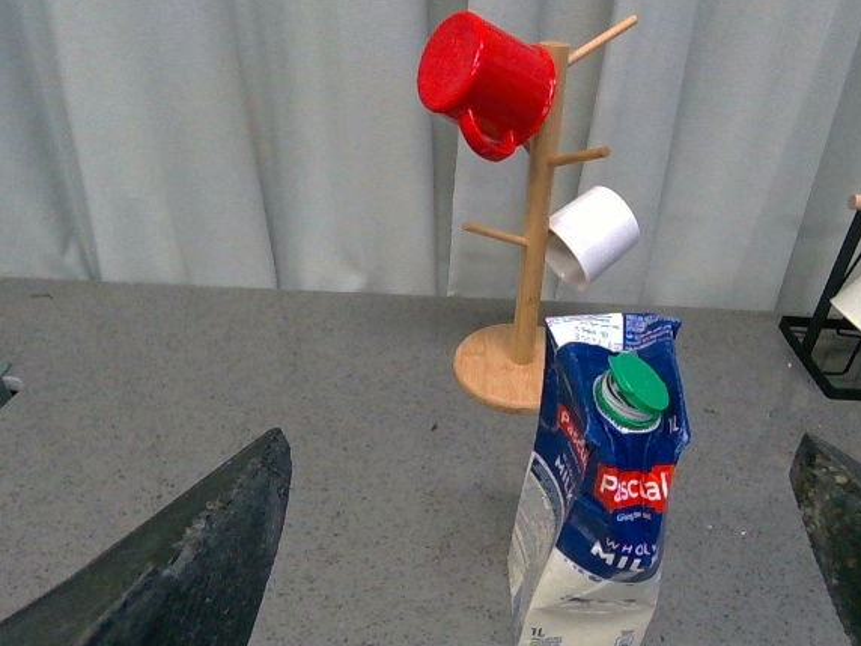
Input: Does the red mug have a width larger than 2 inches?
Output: yes
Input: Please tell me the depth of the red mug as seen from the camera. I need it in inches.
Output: The red mug sits about 14.9 inches away.
